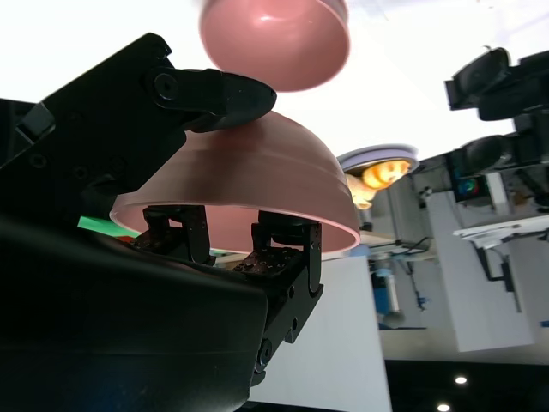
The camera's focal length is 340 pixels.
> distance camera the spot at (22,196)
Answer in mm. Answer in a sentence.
Judging by eye, the spot at (22,196) is 63 millimeters from the camera.
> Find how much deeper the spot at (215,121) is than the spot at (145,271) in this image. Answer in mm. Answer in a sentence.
The extra depth of the spot at (215,121) over the spot at (145,271) is 31 millimeters.
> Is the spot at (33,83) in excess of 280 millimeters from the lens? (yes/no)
Yes
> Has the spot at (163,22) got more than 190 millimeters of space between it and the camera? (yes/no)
Yes
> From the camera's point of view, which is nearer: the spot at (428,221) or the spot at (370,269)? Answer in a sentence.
In the comparison between the spot at (428,221) and the spot at (370,269), the closer to the camera is the spot at (370,269).
